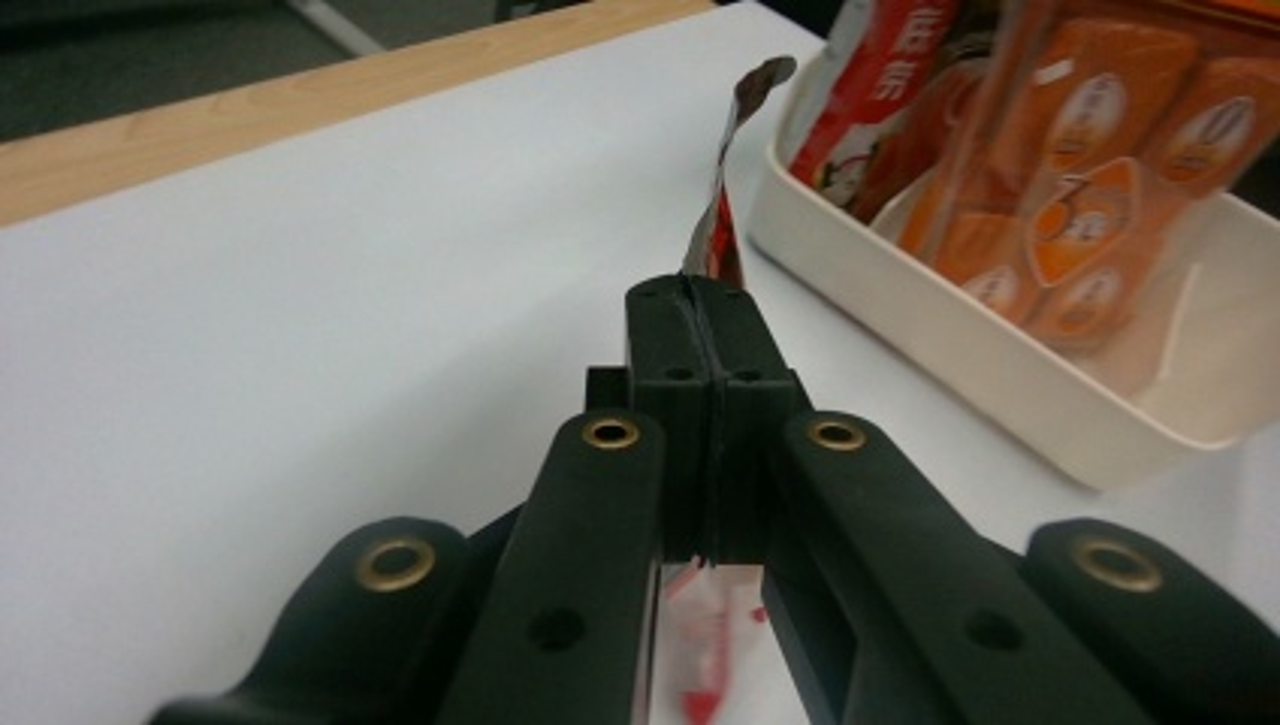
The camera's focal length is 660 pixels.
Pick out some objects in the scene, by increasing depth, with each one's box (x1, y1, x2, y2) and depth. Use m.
orange snack package: [900, 0, 1280, 350]; 0.253 m
white plastic bin: [746, 148, 1280, 489]; 0.311 m

